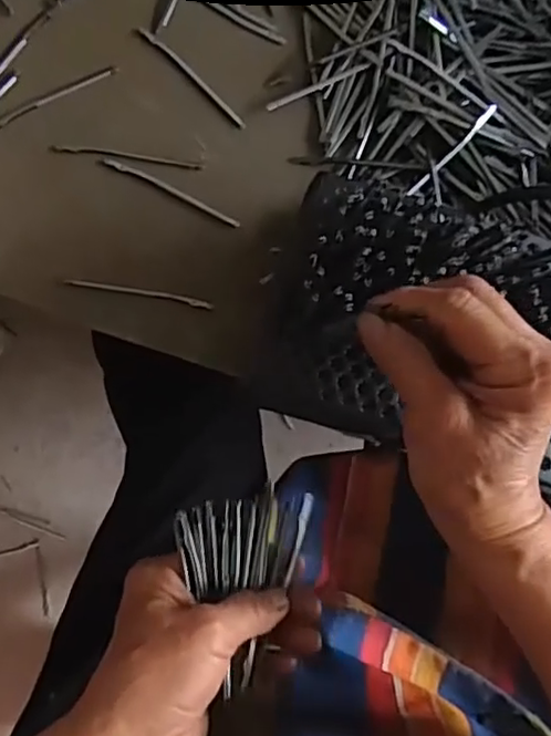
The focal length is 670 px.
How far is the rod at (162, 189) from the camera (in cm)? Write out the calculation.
Opposite edges: (102, 158), (240, 226)
True size ≈ 11.0 cm
Apparent size = √((240 − 102)² + (226 − 158)²) = 154 px
Distance = focal length × true size ÷ apparent size = 670 × 11.0 ÷ 154 = 47.9 cm
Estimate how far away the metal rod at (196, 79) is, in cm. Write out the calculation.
Opposite edges: (139, 28), (245, 126)
True size ≈ 10.7 cm
Apparent size = √((245 − 139)² + (126 − 28)²) = 144 px
Distance = focal length × true size ÷ apparent size = 670 × 10.7 ÷ 144 = 49.8 cm
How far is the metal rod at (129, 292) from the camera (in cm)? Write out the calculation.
Opposite edges: (64, 280), (214, 307)
True size ≈ 10.8 cm
Apparent size = √((214 − 64)² + (307 − 280)²) = 152 px
Distance = focal length × true size ÷ apparent size = 670 × 10.8 ÷ 152 = 47.6 cm
